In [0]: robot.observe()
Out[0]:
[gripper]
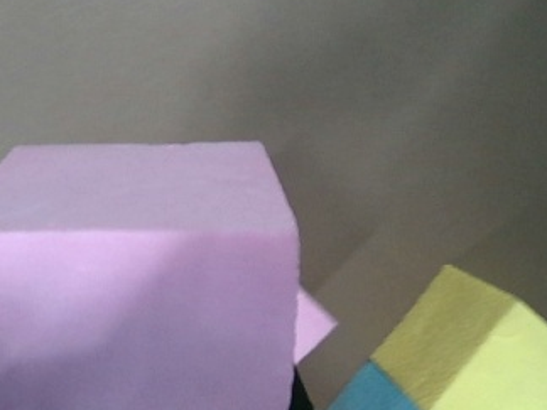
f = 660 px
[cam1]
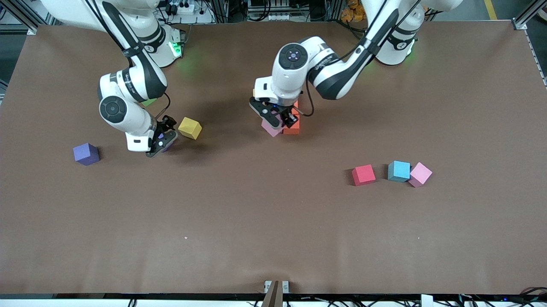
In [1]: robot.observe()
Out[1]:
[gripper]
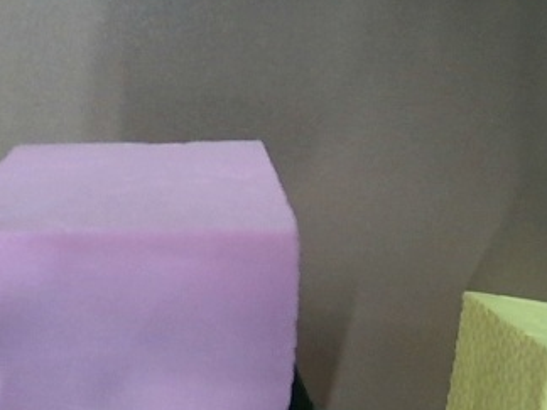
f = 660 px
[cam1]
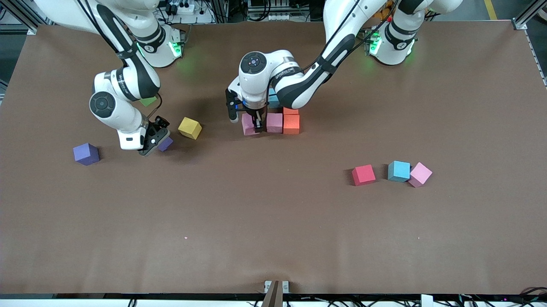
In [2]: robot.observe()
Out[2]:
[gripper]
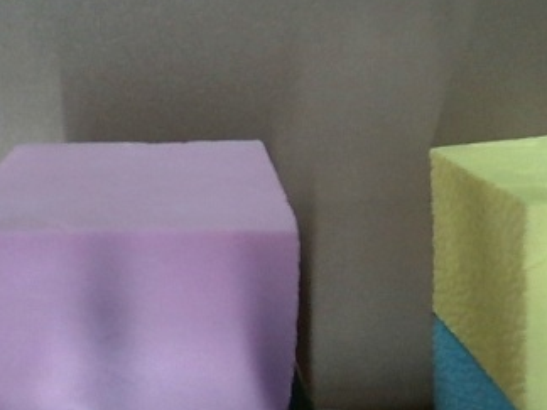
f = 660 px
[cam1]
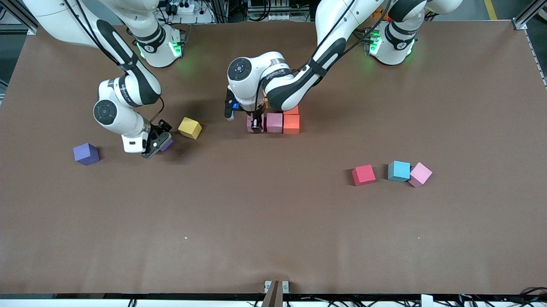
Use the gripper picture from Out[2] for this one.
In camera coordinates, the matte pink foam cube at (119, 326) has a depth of 0.111 m.
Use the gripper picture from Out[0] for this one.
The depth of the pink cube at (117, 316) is 0.112 m.
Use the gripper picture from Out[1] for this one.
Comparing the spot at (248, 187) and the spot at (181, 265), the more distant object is the spot at (248, 187).
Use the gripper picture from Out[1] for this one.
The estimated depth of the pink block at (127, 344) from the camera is 0.114 m.
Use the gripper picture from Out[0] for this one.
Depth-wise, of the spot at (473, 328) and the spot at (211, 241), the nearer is the spot at (211, 241).
